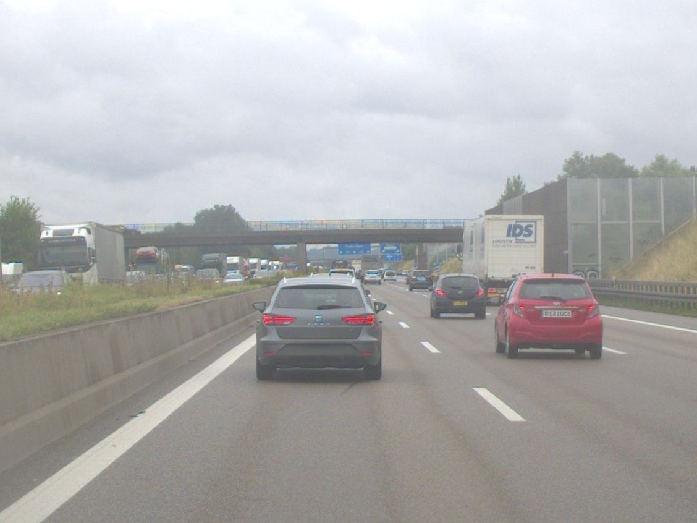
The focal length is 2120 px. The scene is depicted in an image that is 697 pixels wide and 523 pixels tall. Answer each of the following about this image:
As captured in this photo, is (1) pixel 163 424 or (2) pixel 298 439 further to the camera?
(1) pixel 163 424

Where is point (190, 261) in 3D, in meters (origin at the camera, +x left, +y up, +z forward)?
(4.38, 0.00, 58.50)

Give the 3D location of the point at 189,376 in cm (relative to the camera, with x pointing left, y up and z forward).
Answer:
(220, -158, 2925)

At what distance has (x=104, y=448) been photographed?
1752 cm

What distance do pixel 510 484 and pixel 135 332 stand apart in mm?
10609

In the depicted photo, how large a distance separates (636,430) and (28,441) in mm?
6482

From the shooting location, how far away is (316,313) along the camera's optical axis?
1069 inches

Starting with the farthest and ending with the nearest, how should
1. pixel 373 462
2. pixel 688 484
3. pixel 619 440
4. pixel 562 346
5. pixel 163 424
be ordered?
pixel 562 346 > pixel 163 424 > pixel 619 440 > pixel 373 462 > pixel 688 484

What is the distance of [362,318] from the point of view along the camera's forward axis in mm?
27161

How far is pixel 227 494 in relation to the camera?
47.3 ft

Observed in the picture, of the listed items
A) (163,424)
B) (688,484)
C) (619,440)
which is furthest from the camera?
(163,424)

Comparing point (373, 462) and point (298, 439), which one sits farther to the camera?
point (298, 439)

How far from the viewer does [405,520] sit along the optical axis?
12950 mm

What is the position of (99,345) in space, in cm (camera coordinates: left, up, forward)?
(255, -86, 2166)

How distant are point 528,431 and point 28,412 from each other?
212 inches

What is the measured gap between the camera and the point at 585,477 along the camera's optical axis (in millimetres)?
15620

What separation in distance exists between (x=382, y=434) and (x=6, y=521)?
7267 mm

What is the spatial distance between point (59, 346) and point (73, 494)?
4636mm

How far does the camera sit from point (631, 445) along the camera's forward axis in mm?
18481

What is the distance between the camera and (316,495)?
46.3 feet

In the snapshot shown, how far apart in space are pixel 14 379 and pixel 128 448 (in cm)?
187

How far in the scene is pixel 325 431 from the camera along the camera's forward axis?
64.9 feet

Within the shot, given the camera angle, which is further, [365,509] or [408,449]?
[408,449]
